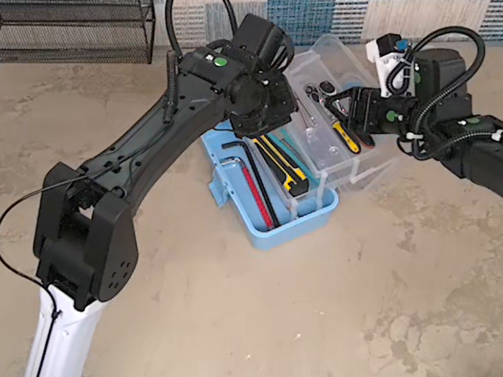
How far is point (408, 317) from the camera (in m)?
0.873
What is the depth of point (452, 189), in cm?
102.1
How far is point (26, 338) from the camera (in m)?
0.852
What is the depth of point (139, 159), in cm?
58.0
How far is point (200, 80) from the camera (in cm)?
65.8
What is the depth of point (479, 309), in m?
0.884
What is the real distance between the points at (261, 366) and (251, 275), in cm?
14.1
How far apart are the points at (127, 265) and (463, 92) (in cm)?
46.2
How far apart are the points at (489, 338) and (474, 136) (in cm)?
37.7
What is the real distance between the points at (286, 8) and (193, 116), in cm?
63.4
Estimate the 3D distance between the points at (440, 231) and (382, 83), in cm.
31.1
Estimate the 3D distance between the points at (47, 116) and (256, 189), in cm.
45.3
